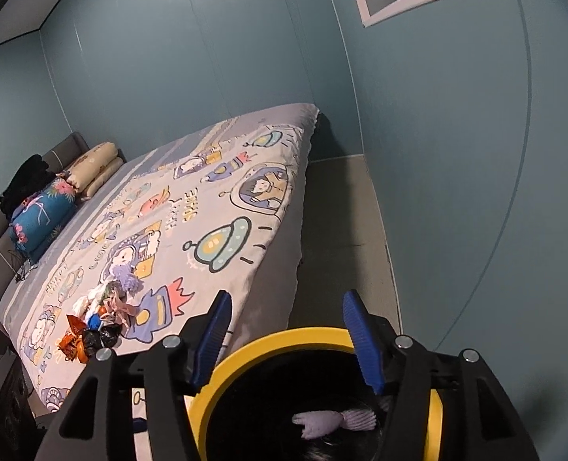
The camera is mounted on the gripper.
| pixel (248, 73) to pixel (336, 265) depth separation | 365 mm |
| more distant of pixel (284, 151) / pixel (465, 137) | Pixel (284, 151) |
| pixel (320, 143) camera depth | 1653 mm |
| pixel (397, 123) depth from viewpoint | 524 mm |
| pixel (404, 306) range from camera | 685 mm |
